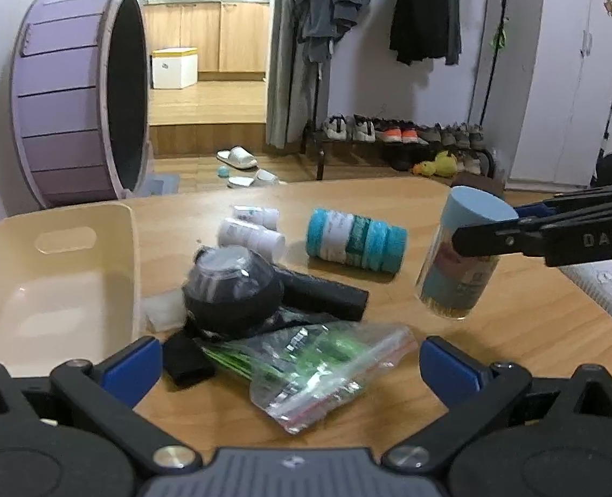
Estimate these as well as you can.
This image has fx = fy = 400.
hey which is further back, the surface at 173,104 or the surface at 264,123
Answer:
The surface at 173,104 lies farther out.
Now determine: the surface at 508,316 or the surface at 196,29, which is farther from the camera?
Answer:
The surface at 196,29 is deeper.
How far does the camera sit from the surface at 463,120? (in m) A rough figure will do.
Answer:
Roughly 2.2 m.
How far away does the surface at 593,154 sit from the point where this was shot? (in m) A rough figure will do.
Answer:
Maybe 2.0 m.
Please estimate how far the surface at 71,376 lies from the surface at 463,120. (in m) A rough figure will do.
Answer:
I get 2.5 m.
